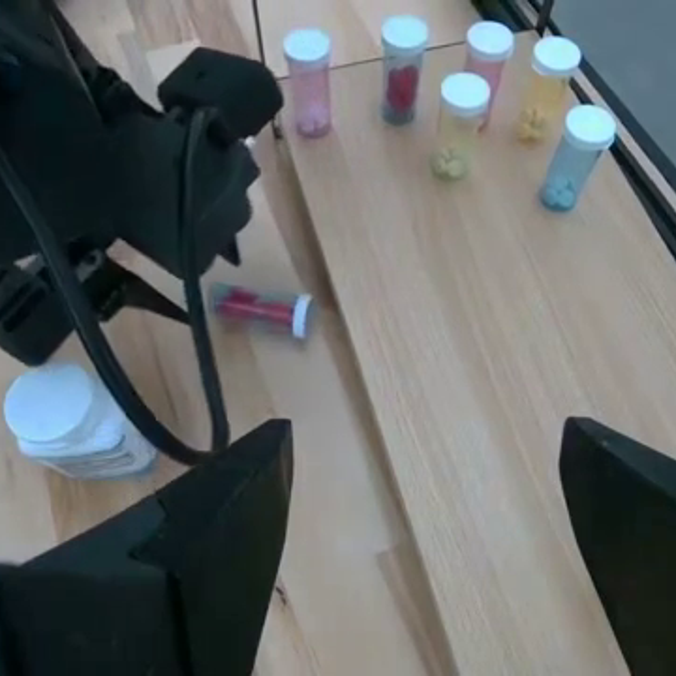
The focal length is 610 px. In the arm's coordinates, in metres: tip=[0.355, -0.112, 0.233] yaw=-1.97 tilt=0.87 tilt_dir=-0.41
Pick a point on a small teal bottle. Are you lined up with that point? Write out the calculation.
Small teal bottle: pixel (588, 134)
Where the gripper would land if lowered straight down: (392, 602)
Error right in the picture ≈ 0.099 m
Error up in the picture ≈ 0.210 m
Picture right, in the arm's axes = (cos(yaw), sin(yaw)) = (cos(-1.97), sin(-1.97)) = (-0.389, -0.921)
Picture up, in the arm's axes = (-sin(yaw), cos(yaw)) = (0.921, -0.389)
Move = error right × picture right + error up × picture up = 0.099 × (-0.389, -0.921) + 0.210 × (0.921, -0.389) = (0.155, -0.173) m
Goal = tip + move = (0.355, -0.112) + (0.155, -0.173) = (0.510, -0.285) m
Distance to move = √(0.155² + (-0.173)²) = 0.232 m
Lined up (within 0.02 m)? 0.232 ≥ 0.02, so no
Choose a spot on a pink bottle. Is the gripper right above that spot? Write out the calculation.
Pink bottle: pixel (489, 36)
Where the gripper would land if lowered straight down: (392, 602)
Error right in the picture ≈ 0.052 m
Error up in the picture ≈ 0.278 m
Picture right, in the arm's axes = (cos(yaw), sin(yaw)) = (cos(-1.97), sin(-1.97)) = (-0.389, -0.921)
Picture up, in the arm's axes = (-sin(yaw), cos(yaw)) = (0.921, -0.389)
Move = error right × picture right + error up × picture up = 0.052 × (-0.389, -0.921) + 0.278 × (0.921, -0.389) = (0.236, -0.156) m
Goal = tip + move = (0.355, -0.112) + (0.236, -0.156) = (0.591, -0.268) m
Distance to move = √(0.236² + (-0.156)²) = 0.283 m
Lined up (within 0.02 m)? 0.283 ≥ 0.02, so no
